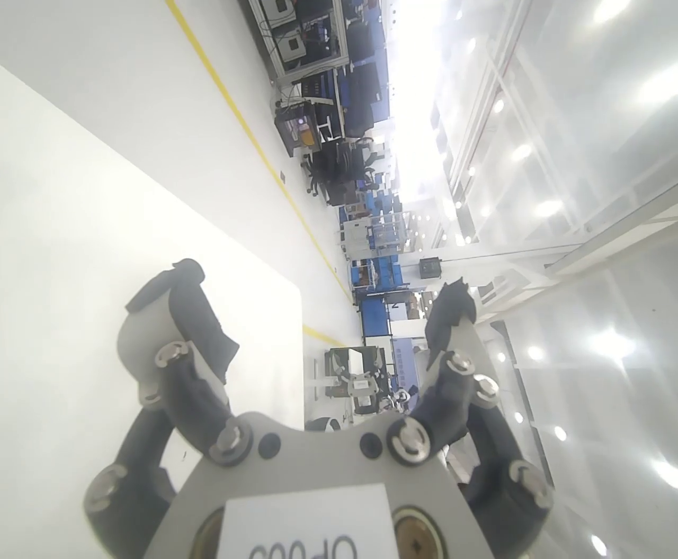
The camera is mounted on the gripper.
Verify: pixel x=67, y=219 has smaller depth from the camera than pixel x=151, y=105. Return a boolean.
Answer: True
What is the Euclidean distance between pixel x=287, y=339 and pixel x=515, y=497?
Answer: Approximately 730 millimeters.
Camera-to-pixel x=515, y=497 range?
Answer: Approximately 62 millimeters.
